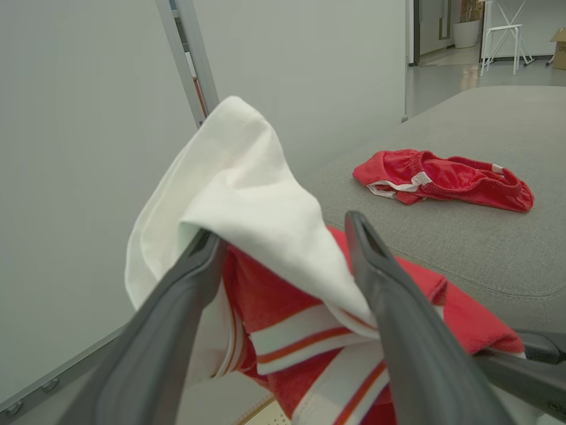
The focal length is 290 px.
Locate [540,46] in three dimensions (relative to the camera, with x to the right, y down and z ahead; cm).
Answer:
(262.7, -168.9, 277.0)

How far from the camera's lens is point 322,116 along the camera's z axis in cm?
100.9

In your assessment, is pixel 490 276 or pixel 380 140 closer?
pixel 490 276

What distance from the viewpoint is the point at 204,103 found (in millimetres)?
734

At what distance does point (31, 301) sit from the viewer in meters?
0.602

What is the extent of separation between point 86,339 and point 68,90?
0.587m

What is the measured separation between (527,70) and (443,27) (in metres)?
1.903

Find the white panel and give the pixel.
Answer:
(255, 195)

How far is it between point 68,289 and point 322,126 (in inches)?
34.83

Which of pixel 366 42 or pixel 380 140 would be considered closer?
pixel 380 140

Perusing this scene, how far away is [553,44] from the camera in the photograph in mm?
2685

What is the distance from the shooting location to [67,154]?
1.884 ft

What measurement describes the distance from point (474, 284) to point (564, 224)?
0.172 metres

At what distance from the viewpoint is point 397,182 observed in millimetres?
501

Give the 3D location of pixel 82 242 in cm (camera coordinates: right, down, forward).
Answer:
(-45.3, 6.8, 63.8)

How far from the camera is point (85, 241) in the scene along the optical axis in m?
0.641

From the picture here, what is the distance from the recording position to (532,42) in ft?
9.206
